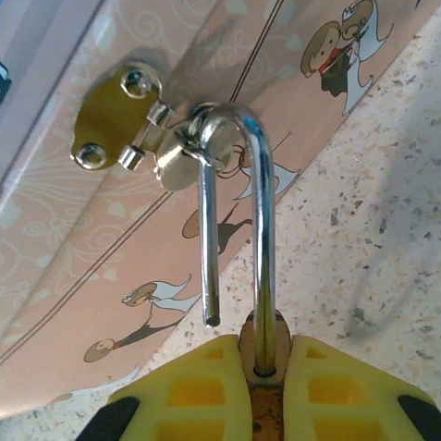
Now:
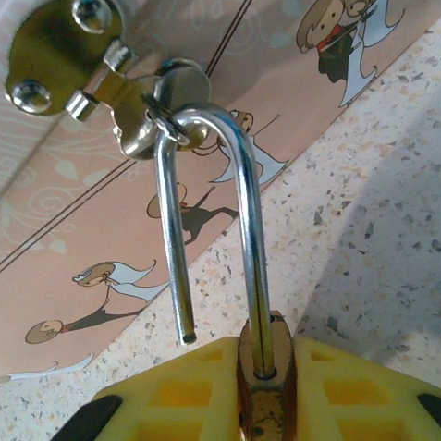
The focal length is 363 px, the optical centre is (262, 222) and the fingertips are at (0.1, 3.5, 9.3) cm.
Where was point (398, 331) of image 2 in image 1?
[420, 314]
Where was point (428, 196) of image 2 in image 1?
[433, 189]
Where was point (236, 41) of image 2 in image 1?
[250, 79]
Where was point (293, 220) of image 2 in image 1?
[311, 223]
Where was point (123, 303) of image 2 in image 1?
[164, 316]
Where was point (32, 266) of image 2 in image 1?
[90, 294]
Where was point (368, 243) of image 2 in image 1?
[383, 237]
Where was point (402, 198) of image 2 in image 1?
[410, 193]
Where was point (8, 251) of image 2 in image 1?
[71, 285]
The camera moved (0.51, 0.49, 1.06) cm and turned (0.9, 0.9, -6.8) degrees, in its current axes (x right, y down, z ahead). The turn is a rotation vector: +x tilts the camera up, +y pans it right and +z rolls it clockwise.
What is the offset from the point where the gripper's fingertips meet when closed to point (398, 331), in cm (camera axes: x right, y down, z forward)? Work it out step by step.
Match in image 1: (420, 314)
Lens distortion: small
Without the rotation = (420, 314) rotated by (-0.9, -0.9, 6.8) degrees = (402, 337)
Disparity in y = 337 - 331 = 6 px, too small to triangulate
Depth by eye ~ 9.4 cm
Right of the camera = (x - centre x) * depth / focal length = (398 - 262) * 9.4 / 363 = 3.5 cm
Down from the camera = (y - centre y) * depth / focal length = (331 - 222) * 9.4 / 363 = 2.8 cm
Offset = (right, down, depth) - fingertips = (3.5, 2.8, 9.4) - (0.1, 3.5, 9.3) = (3.4, -0.7, 0.1) cm
Would closing now pinch that exact spot? maybe
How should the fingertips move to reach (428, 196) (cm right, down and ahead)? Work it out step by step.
Match in image 1: (433, 189)
Lens distortion: small
Without the rotation = (433, 189) rotated by (-0.9, -0.9, 6.8) degrees = (428, 215)
Disparity in y = 215 - 196 = 19 px
Pixels from centre = 215 - 222 = -7 px
Depth = (focal length * move down - pixels from centre * move ahead) / disparity = (363 * 0.49 - (-7) * 1.06) / 19 = (177.87 - (-7.42)) / 19 = 185.29 / 19 = 9.8 cm
Right of the camera = (x - centre x) * depth / focal length = (428 - 262) * 9.8 / 363 = 4.5 cm
Down from the camera = (y - centre y) * depth / focal length = (196 - 222) * 9.8 / 363 = -0.7 cm
Offset = (right, down, depth) - fingertips = (4.5, -0.7, 9.8) - (0.1, 3.5, 9.3) = (4.4, -4.2, 0.5) cm
Would closing now pinch that exact spot? no
